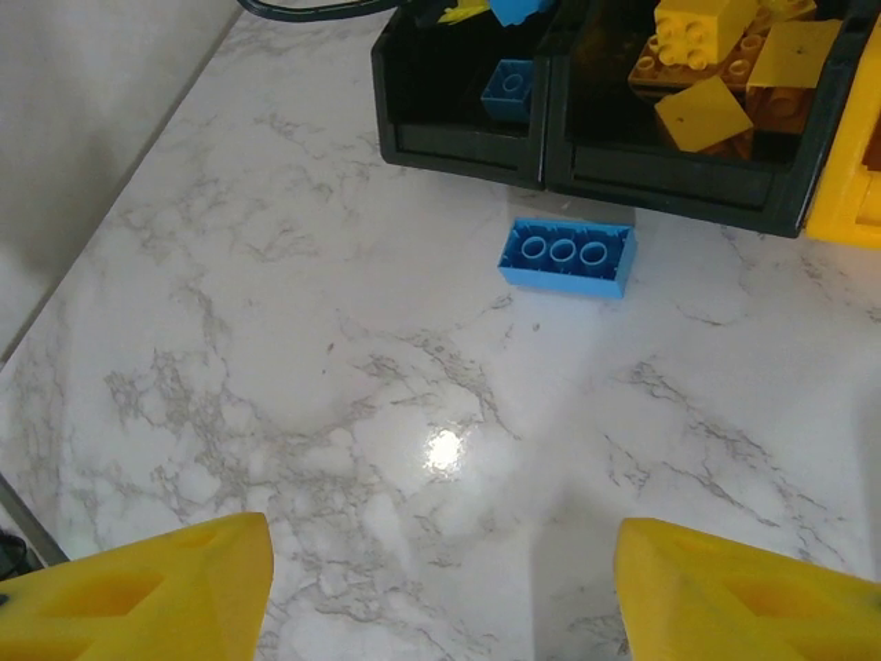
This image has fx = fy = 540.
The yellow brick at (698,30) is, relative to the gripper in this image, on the right.
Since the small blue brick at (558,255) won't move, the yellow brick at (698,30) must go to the left in the image to meet it.
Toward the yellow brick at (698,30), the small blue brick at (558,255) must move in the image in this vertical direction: up.
